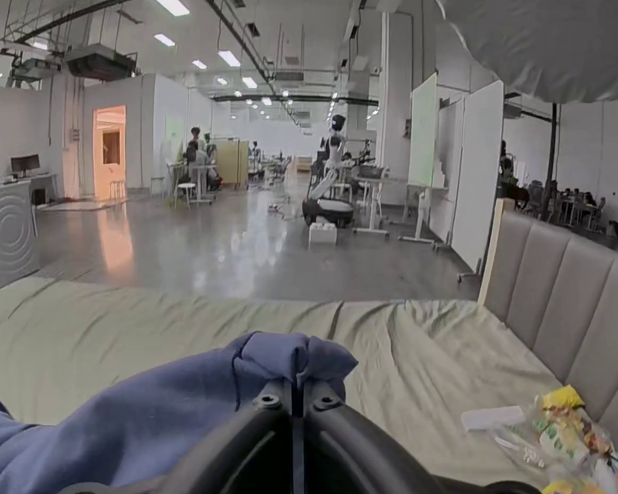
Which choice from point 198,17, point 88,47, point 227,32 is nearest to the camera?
point 88,47

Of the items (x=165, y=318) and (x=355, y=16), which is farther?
(x=355, y=16)

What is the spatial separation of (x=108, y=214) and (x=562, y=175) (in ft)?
36.531

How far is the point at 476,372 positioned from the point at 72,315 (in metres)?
1.169

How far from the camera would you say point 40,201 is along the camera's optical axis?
5.286 meters

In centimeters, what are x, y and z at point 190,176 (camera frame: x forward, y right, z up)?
(571.6, -237.3, 143.3)

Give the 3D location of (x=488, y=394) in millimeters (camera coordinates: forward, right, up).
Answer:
(549, 404, -327)

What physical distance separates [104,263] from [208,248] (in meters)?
1.129

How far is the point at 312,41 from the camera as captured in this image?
6.837m

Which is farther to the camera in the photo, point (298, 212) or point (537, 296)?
point (298, 212)

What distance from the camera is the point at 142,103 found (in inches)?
233.03

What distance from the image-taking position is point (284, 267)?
8.932 ft

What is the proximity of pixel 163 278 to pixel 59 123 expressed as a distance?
6560mm

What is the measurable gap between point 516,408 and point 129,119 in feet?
26.317

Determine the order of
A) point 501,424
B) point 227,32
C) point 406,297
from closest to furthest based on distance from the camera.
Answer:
point 501,424
point 406,297
point 227,32

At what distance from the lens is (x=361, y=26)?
5701 millimetres

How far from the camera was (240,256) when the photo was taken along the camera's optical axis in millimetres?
2991

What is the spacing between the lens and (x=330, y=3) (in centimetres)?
541.6

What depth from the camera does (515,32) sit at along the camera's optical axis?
0.664m

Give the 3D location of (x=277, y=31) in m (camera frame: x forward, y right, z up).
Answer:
(6.656, -0.781, 5.660)

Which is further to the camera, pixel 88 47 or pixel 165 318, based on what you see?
pixel 88 47

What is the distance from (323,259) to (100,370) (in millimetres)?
2487

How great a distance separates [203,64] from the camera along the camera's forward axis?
678.7 centimetres
